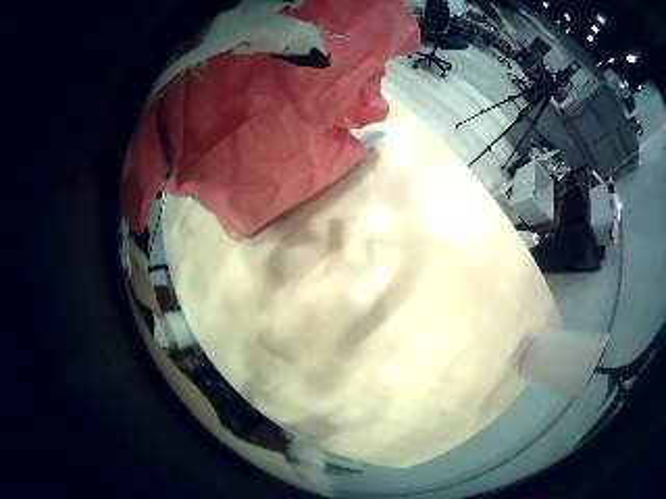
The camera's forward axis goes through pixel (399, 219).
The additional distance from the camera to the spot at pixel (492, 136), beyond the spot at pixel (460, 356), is 123.6 centimeters.
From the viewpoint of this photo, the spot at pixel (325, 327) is 19.6 centimeters away.
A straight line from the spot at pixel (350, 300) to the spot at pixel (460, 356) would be 23.7 centimeters long.
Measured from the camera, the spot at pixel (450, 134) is 132.5 centimeters away.
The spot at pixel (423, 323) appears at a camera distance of 22.8 centimeters.
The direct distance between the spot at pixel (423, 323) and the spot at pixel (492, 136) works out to 193.7 centimeters.
